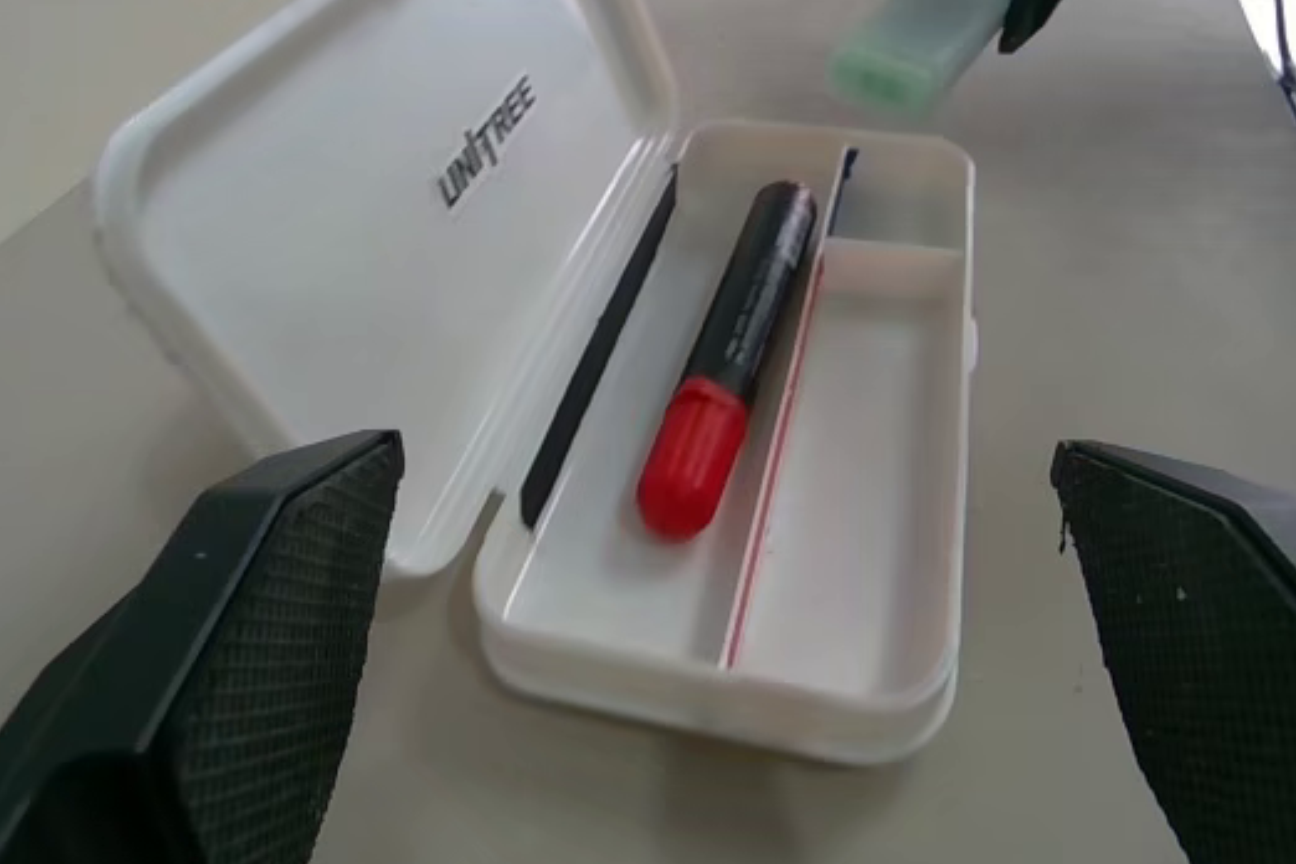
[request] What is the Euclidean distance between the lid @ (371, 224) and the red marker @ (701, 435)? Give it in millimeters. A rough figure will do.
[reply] 68
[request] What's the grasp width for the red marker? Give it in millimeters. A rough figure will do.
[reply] 14
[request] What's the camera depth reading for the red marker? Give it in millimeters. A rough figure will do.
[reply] 179
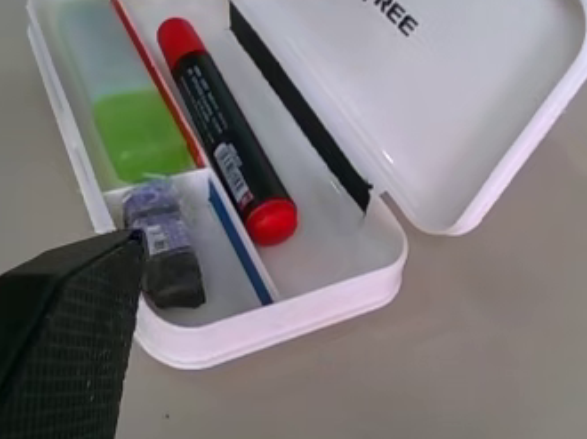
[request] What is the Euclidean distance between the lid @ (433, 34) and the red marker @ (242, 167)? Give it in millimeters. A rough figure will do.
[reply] 73
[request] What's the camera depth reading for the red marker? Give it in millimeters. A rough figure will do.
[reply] 227
